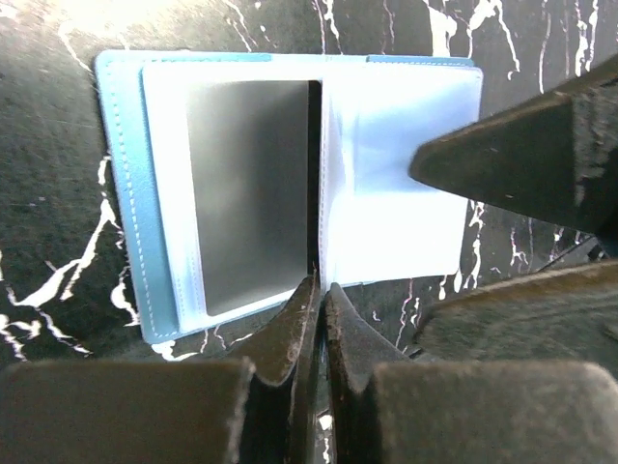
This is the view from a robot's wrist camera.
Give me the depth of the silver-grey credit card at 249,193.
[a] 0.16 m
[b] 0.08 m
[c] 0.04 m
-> a
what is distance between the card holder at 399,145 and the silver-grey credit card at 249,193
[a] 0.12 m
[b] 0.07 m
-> b
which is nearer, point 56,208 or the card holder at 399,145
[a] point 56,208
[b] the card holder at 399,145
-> a
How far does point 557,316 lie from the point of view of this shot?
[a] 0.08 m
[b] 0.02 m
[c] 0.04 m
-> a
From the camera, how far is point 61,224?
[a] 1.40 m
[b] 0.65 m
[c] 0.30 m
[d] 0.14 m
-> d
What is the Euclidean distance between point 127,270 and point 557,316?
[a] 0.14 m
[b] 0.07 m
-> a
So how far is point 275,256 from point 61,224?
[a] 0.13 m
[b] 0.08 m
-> b
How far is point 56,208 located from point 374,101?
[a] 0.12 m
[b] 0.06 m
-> a
